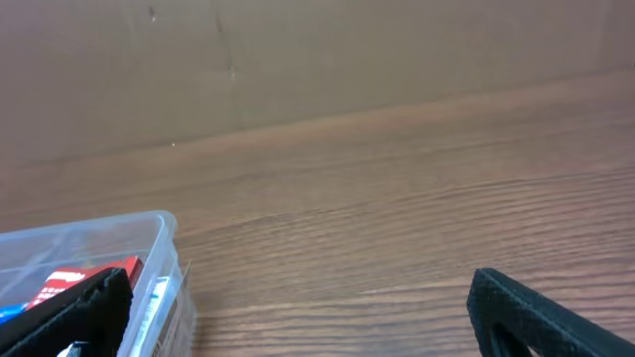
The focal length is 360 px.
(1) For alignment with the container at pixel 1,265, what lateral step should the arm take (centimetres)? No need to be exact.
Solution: left by 24 cm
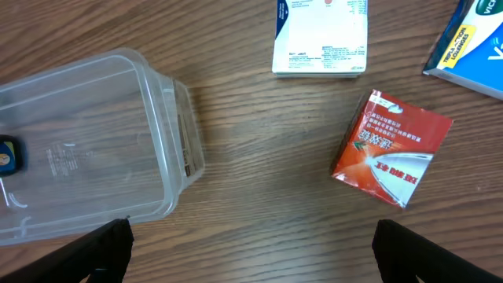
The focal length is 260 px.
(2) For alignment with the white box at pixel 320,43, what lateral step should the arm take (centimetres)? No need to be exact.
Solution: right by 6 cm
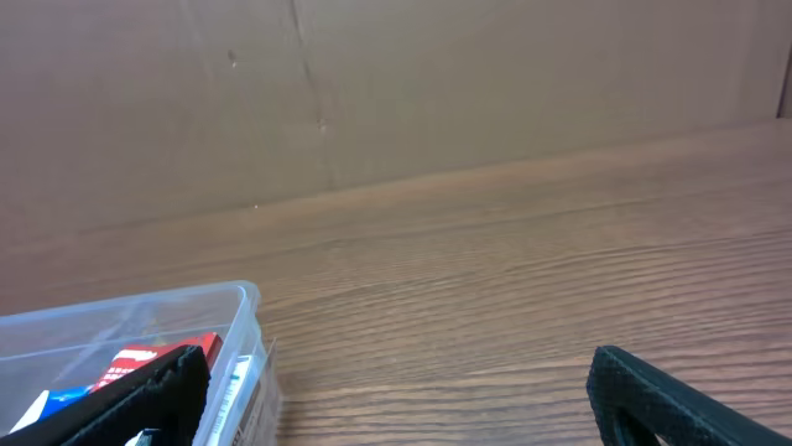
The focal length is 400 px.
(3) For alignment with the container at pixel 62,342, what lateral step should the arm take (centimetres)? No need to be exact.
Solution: left by 24 cm
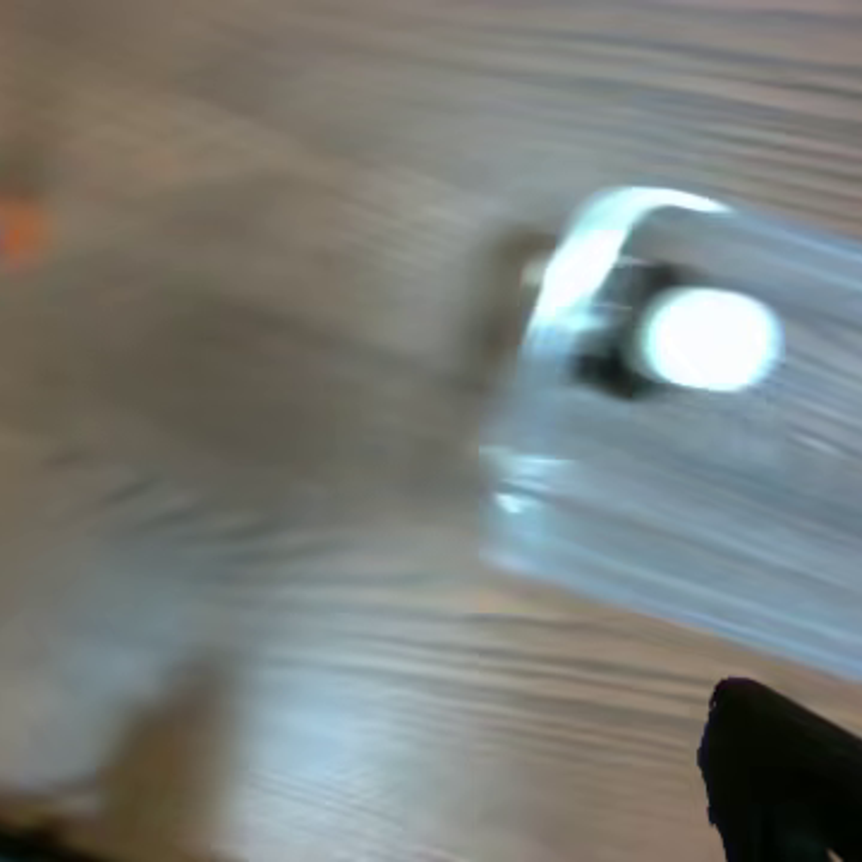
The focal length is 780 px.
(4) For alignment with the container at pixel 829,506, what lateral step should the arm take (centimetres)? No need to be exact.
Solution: right by 23 cm
